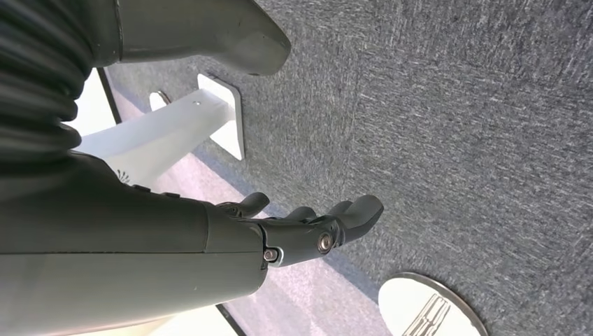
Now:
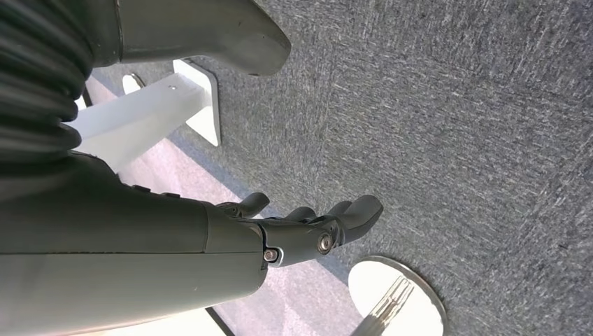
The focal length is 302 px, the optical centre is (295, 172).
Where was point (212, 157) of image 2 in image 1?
[235, 170]
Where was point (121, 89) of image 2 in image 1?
[148, 106]
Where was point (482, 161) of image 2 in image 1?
[527, 170]
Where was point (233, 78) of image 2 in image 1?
[257, 92]
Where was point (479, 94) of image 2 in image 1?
[521, 98]
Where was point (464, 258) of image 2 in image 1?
[508, 277]
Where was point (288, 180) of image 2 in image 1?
[313, 193]
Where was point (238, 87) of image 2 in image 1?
[262, 100]
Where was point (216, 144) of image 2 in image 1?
[240, 158]
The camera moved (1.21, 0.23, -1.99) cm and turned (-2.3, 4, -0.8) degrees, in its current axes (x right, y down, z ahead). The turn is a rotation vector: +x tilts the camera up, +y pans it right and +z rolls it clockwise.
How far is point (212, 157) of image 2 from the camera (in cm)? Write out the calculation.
Match in image 1: (235, 170)
Lens distortion: small
Corrected for the turn = (235, 170) rotated by (2.3, -4, 0.8) degrees = (213, 157)
Disparity in x = 213 − 212 = 1 px, too small to triangulate
Estimated depth ≈ 143.6 cm
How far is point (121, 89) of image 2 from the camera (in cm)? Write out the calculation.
Match in image 1: (148, 106)
Lens distortion: small
Corrected for the turn = (148, 106) rotated by (2.3, -4, 0.8) degrees = (120, 88)
Disparity in x = 120 − 121 = -1 px, too small to triangulate
Estimated depth ≈ 207.5 cm
